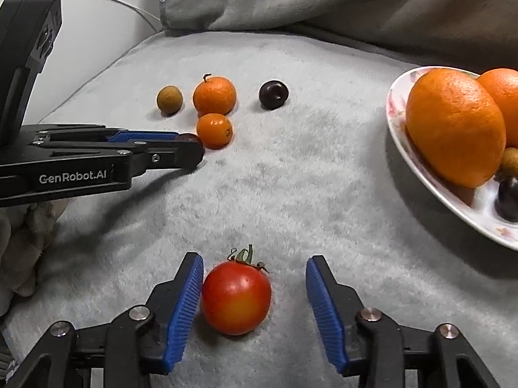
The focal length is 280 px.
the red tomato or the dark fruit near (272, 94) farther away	the dark fruit
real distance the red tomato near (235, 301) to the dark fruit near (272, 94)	0.164 metres
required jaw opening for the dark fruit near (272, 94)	0.025 metres
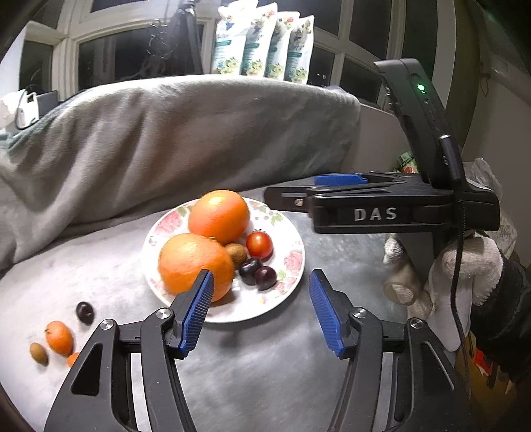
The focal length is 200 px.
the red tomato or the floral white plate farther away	the red tomato
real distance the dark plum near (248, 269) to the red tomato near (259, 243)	0.036 metres
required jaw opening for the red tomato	0.029 metres
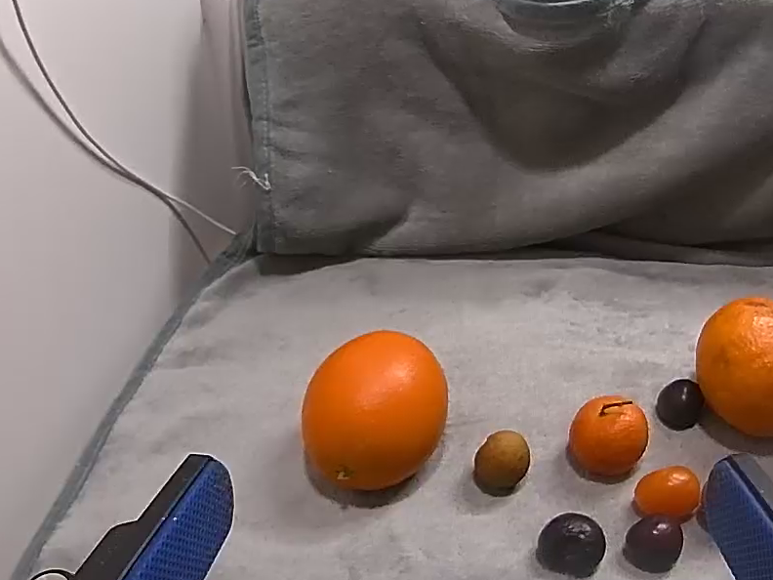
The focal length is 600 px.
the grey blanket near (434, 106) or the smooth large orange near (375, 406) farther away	the grey blanket
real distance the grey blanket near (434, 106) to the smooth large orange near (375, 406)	0.217 metres
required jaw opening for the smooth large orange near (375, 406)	0.062 metres
